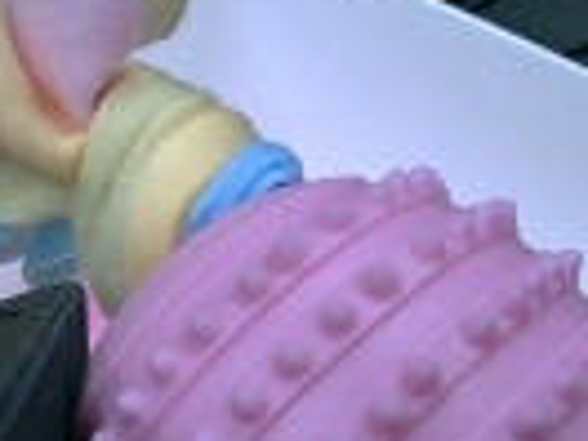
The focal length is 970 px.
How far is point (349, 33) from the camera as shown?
1.144 feet

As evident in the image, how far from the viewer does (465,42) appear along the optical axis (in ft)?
1.04

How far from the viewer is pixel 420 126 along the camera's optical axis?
348 millimetres

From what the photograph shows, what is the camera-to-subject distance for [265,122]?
0.40 meters

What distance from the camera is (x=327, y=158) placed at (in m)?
0.39

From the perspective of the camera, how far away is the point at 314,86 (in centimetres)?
37.2

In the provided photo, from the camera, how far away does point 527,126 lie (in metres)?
0.32

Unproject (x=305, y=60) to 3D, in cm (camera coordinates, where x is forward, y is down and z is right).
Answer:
(37.0, -5.9, 0.4)

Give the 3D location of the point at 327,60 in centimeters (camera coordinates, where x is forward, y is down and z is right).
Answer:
(36.3, -5.8, 1.2)

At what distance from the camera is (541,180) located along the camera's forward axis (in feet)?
1.06

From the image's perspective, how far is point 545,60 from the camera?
0.30 meters
